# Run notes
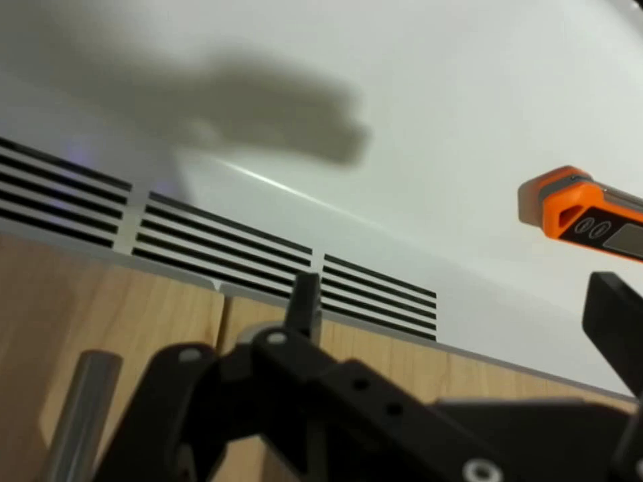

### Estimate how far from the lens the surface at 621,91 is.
232 millimetres

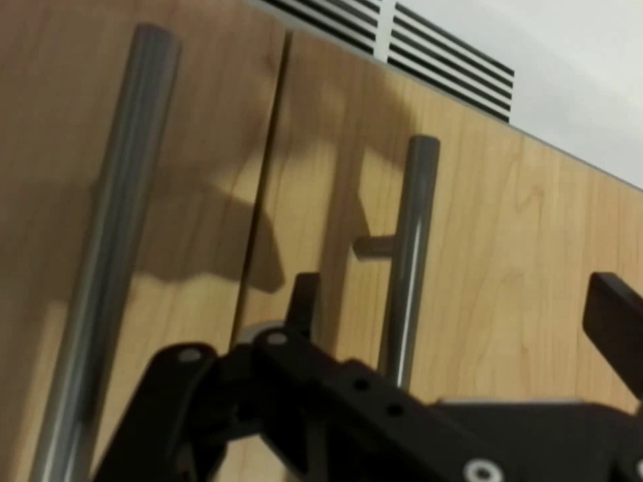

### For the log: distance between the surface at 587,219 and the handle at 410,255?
162 millimetres

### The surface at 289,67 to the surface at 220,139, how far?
40 millimetres

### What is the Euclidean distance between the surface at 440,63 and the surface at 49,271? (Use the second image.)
184 millimetres

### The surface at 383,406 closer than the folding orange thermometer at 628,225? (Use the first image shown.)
Yes

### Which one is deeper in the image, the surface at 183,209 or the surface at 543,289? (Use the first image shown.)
The surface at 543,289

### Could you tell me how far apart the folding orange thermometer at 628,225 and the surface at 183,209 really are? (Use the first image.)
248 millimetres

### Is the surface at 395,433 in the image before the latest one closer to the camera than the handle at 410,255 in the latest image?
Yes

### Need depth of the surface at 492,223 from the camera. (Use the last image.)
231 millimetres

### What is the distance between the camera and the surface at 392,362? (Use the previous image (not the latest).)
249 millimetres

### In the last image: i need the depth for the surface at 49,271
140 millimetres

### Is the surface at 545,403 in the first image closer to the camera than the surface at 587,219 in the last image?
Yes

